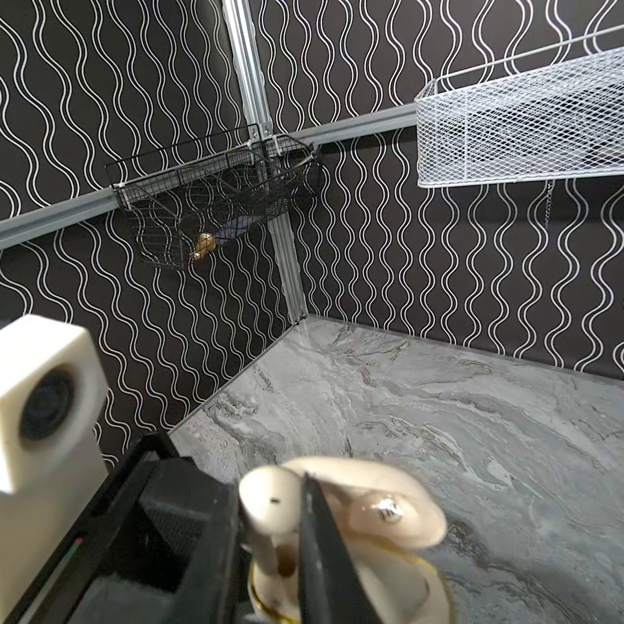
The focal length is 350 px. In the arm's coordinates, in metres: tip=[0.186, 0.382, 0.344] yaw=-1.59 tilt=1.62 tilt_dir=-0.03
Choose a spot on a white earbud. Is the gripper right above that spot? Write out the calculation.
White earbud: at (269, 499)
Going straight down, the gripper lands at: (265, 502)
Error right in the image ~ 0.004 m
Error up in the image ~ -0.008 m
Image right, in the arm's axes = (cos(yaw), sin(yaw)) = (cos(-1.59), sin(-1.59)) = (-0.019, -1.000)
Image up, in the arm's axes = (-sin(yaw), cos(yaw)) = (1.000, -0.019)
Move = error right * image right + error up * image up = 0.004 * (-0.019, -1.000) + (-0.008) * (1.000, -0.019) = (-0.008, -0.004) m
Goal = tip + move = (0.186, 0.382) + (-0.008, -0.004) = (0.178, 0.378) m
Length of the move = sqrt((-0.008)**2 + (-0.004)**2) = 0.009 m
Lined up (within 0.02 m)? 0.009 < 0.02, so yes
